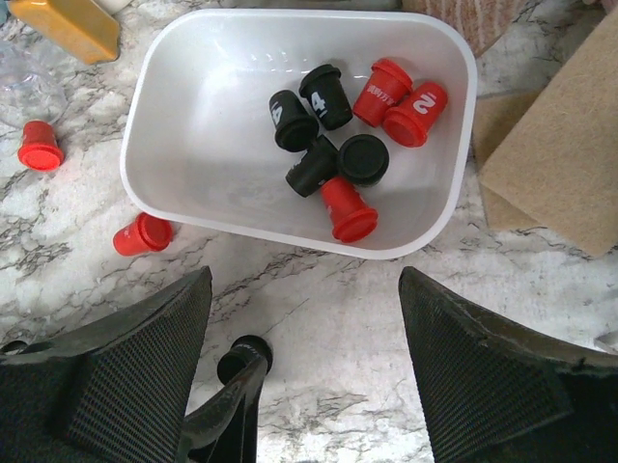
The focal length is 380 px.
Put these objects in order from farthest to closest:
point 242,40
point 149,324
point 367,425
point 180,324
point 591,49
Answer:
point 242,40, point 367,425, point 591,49, point 180,324, point 149,324

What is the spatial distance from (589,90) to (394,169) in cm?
13.0

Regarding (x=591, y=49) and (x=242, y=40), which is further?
(x=242, y=40)

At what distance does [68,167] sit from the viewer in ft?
1.251

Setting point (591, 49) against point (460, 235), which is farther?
point (460, 235)

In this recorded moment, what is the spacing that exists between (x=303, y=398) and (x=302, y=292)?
0.271 ft

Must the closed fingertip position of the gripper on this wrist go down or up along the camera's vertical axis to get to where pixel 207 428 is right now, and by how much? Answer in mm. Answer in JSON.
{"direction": "down", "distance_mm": 74}

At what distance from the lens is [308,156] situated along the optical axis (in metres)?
0.283

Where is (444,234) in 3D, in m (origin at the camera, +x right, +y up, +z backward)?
(0.101, -0.001, -0.286)

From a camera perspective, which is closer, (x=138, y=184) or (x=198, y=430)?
(x=198, y=430)

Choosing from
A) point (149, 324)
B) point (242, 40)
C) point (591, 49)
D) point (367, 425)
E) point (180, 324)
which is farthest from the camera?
point (242, 40)

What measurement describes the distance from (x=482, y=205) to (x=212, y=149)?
23.0cm

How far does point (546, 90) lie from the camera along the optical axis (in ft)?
0.768

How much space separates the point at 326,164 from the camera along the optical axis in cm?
28.0

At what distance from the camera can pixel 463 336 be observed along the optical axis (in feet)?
0.290

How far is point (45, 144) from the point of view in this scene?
0.358 m

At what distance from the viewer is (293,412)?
29.7cm

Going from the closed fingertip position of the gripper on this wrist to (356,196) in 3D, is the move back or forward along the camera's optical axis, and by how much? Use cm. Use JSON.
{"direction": "forward", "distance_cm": 13.1}

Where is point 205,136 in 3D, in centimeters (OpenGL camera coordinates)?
(-9.6, 8.8, -34.3)

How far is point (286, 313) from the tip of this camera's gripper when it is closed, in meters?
0.167

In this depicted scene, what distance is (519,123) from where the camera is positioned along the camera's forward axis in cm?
24.3

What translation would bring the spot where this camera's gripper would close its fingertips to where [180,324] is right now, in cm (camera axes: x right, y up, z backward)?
(-3.3, -0.9, 3.7)

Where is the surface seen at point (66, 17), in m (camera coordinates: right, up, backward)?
(-0.210, 0.185, -0.322)

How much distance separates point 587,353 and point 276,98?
27.5 centimetres

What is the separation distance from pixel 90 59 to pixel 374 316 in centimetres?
37.2

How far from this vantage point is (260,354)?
11.27 inches

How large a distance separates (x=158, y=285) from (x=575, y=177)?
333 mm
